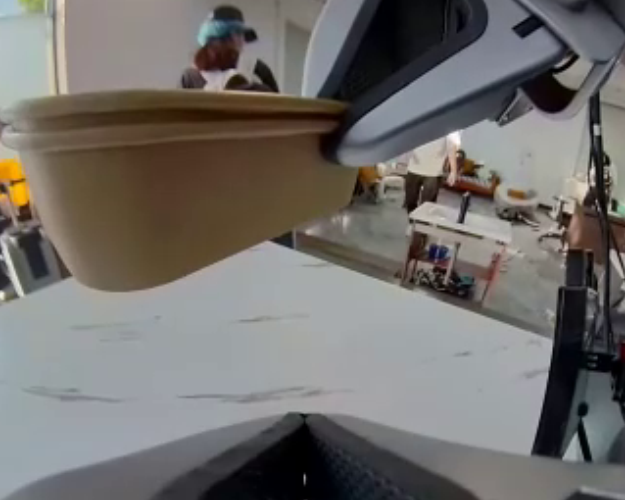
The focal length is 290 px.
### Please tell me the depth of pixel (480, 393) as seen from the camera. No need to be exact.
about 27 cm

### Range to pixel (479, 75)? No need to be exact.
about 12 cm

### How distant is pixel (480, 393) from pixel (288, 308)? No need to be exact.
about 25 cm

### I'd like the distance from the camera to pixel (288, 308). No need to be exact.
about 39 cm

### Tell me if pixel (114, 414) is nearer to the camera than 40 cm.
yes

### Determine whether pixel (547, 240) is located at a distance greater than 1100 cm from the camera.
no

